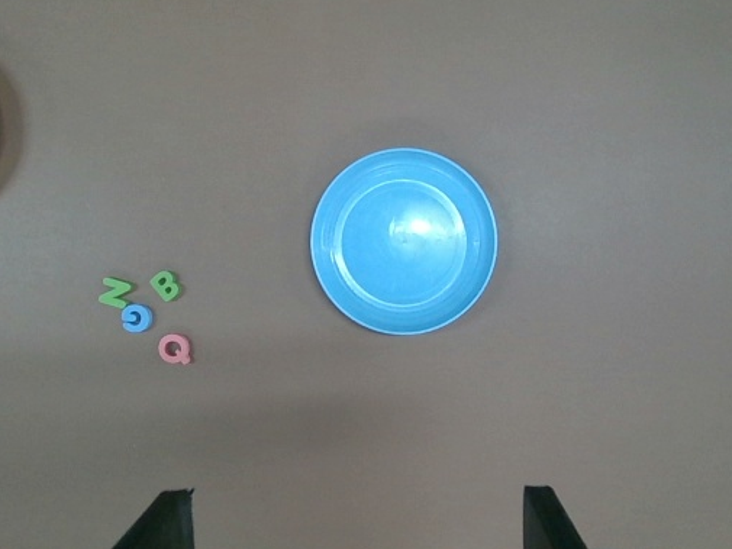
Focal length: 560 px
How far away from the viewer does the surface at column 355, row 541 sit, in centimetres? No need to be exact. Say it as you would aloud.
Sixty-three centimetres

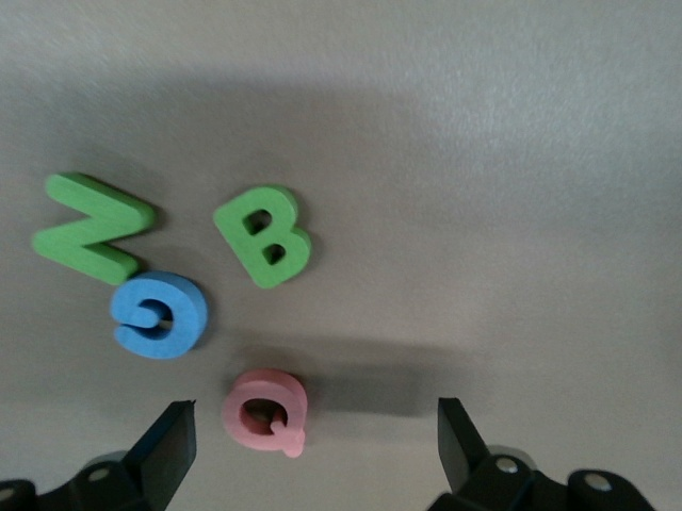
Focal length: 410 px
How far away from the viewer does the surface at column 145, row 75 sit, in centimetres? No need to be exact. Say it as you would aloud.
Twelve centimetres

